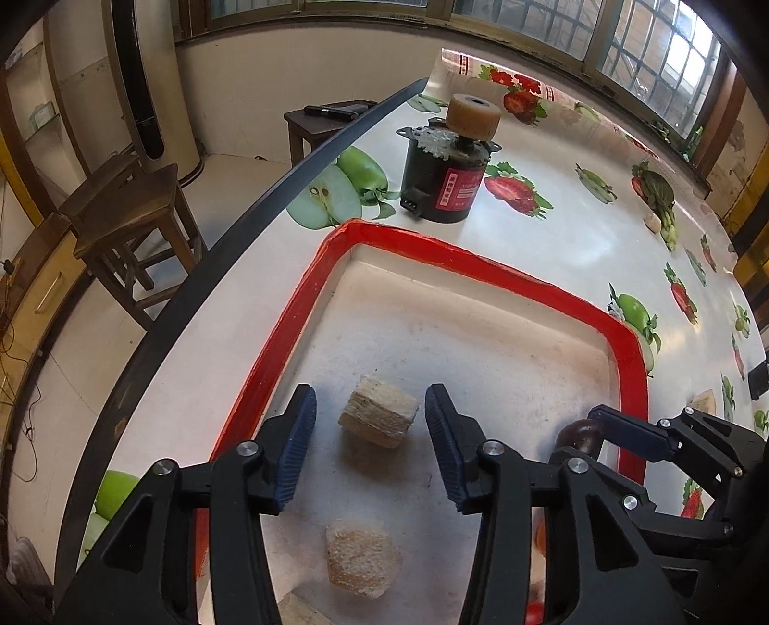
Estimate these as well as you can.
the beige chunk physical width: 3 cm
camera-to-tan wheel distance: 14 cm
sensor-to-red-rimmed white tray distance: 15 cm
